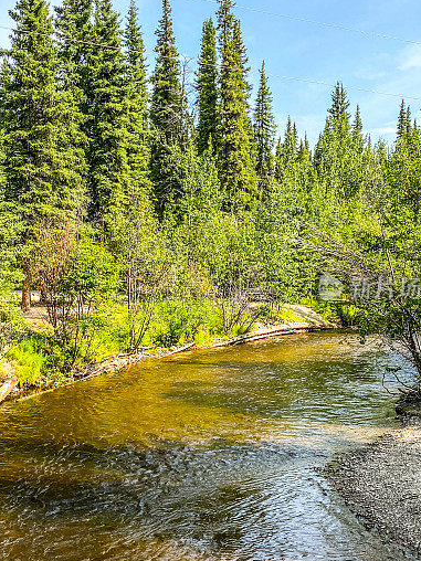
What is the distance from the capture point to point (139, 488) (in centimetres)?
928

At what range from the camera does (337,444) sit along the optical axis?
449 inches

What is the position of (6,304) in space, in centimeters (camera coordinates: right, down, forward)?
(-560, 65, 1382)

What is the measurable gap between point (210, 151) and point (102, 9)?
12.7 m

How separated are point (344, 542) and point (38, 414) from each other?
28.9ft

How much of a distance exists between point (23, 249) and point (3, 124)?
46.9 feet

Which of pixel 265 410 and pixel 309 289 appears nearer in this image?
pixel 265 410

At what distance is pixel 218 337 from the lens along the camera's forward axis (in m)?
25.8

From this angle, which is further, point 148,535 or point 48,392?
point 48,392

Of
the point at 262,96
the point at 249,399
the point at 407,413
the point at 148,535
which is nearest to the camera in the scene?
the point at 148,535

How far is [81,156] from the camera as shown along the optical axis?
27.2 meters

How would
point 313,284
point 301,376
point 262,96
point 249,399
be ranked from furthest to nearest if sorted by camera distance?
point 262,96 → point 313,284 → point 301,376 → point 249,399

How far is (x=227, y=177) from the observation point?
41896 millimetres

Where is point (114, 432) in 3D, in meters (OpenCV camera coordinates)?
(-2.31, 3.64, 12.22)

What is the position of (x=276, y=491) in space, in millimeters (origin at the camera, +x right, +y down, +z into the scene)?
(1172, 3780, 9269)

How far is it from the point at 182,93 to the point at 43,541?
39907mm

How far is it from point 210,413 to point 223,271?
1316 centimetres

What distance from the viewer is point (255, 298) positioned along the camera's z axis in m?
28.1

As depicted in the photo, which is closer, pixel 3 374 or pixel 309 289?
pixel 3 374

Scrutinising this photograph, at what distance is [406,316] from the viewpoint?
1329 cm

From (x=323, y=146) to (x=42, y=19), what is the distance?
40692 millimetres

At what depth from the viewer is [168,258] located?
855 inches

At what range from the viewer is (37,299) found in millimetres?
25696
